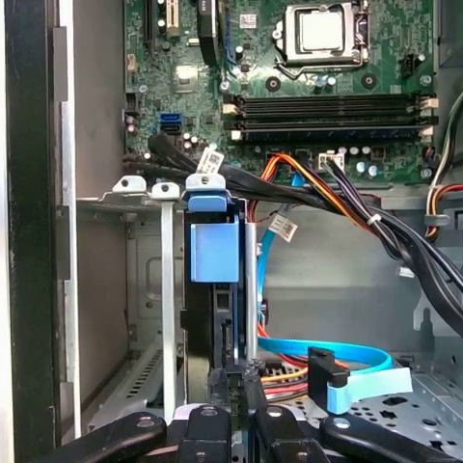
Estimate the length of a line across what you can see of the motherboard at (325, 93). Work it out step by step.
Real size ≈ 24.1 cm
Edge pixels: (126, 93), (435, 93)
Size in the image = 435 - 126 = 309 px
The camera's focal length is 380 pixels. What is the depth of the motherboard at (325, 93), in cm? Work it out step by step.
Depth = focal length · real size / size in the image = 380 · 24.1 / 309 = 29.6 cm
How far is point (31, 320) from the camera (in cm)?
15.7
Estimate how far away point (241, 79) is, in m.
0.304
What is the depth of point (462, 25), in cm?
27.4
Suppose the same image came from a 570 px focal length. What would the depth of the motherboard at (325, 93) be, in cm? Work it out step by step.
Depth = focal length · real size / size in the image = 570 · 24.1 / 309 = 44.5 cm
